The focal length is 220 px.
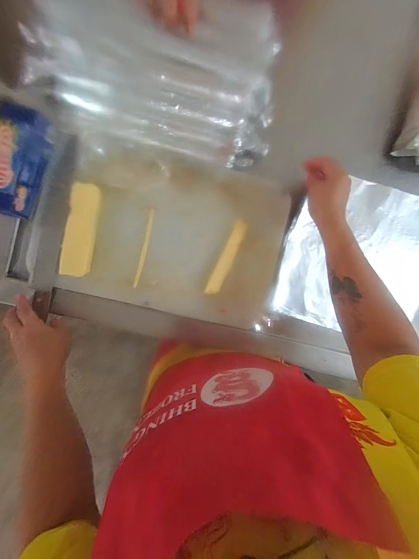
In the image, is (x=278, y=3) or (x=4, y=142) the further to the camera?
(x=278, y=3)

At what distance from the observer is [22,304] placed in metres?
0.359

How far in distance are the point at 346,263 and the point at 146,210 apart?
0.350 m

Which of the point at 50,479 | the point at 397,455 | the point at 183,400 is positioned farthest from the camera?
the point at 50,479

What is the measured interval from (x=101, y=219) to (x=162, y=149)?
0.166 meters

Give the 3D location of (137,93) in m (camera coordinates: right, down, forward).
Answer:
(-0.122, -0.315, 0.364)

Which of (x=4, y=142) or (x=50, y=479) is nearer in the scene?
(x=50, y=479)

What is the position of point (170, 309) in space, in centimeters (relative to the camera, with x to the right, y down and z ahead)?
(-8.0, 6.1, 44.0)

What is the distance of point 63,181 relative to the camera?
38.2 centimetres

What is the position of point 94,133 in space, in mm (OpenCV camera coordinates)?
(-202, -256, 378)

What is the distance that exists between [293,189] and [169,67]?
295mm

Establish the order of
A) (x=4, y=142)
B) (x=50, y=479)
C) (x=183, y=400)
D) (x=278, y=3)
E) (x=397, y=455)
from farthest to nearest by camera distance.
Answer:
(x=278, y=3) > (x=4, y=142) > (x=50, y=479) > (x=183, y=400) > (x=397, y=455)

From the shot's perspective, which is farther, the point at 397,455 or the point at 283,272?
the point at 283,272

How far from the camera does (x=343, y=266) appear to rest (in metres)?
0.336

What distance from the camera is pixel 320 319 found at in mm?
455

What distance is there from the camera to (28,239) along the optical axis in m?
0.395

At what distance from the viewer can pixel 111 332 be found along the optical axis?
0.394 m

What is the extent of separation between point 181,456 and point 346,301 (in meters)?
0.299

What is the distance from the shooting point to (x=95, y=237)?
1.257ft

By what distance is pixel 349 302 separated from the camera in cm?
32.5

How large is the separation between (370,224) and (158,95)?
1.550 feet

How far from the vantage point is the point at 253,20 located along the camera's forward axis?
35.5 centimetres

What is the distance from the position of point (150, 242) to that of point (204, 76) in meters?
0.296
